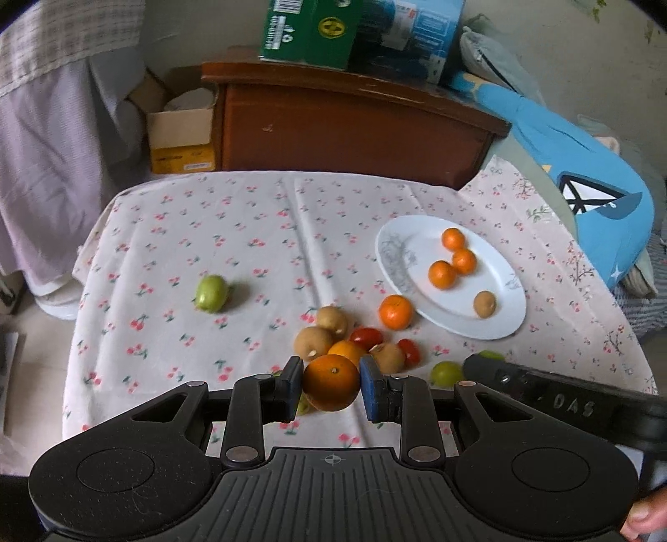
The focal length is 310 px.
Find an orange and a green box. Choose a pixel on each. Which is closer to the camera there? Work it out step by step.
Orange: at (332, 382), depth ≈ 13.2 cm
Green box: at (316, 32), depth ≈ 28.6 cm
Depths: 13.2 < 28.6
Answer: orange
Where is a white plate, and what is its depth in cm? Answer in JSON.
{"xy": [408, 243], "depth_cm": 37.4}
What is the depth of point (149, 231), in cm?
30.2
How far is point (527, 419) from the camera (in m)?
0.069
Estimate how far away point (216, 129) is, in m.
0.375
